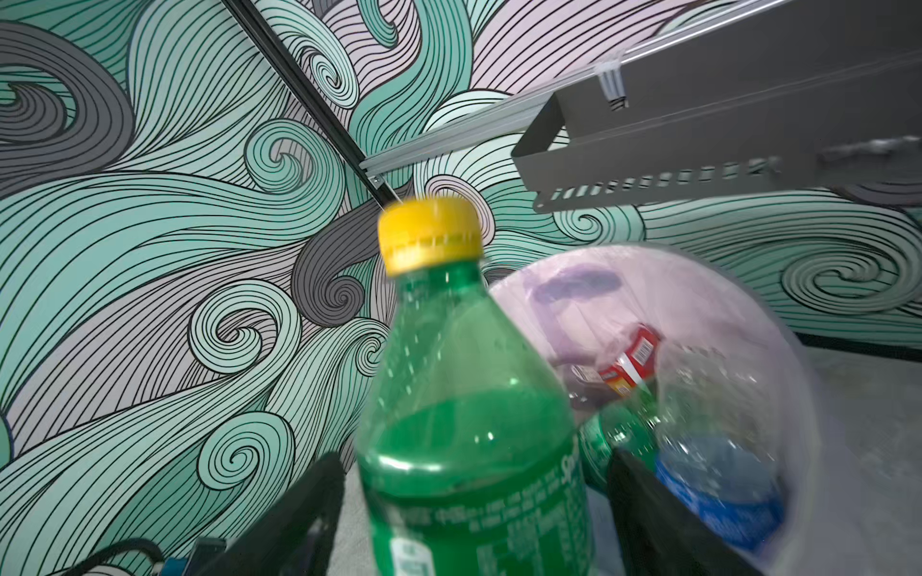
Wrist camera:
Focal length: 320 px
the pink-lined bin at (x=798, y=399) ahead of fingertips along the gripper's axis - 0.05 m
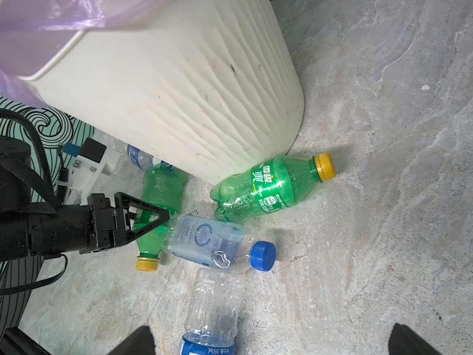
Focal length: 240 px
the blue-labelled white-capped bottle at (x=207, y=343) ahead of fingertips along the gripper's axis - 0.10 m
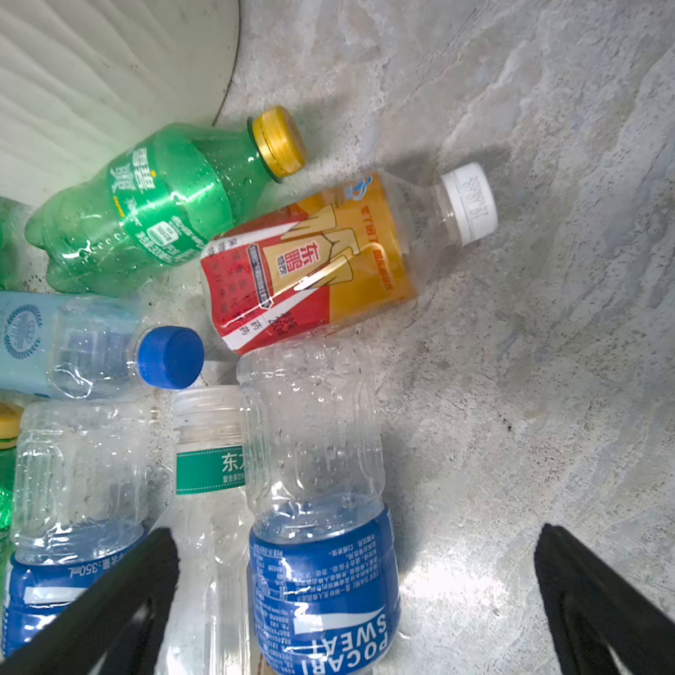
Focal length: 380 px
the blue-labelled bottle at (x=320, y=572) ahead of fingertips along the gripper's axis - 0.03 m
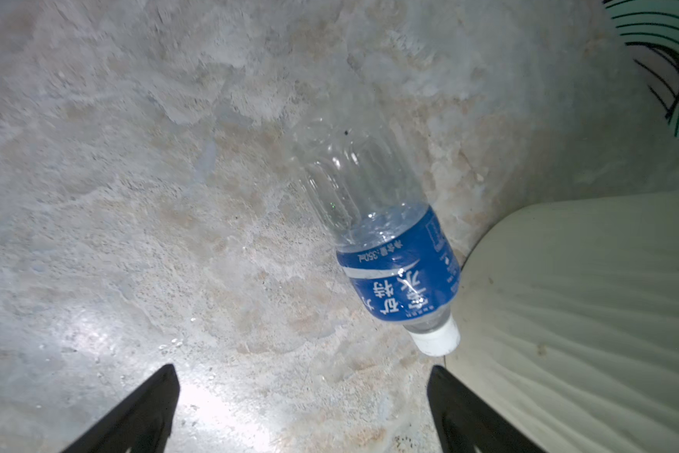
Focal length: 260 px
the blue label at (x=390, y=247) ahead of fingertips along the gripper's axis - 0.06 m
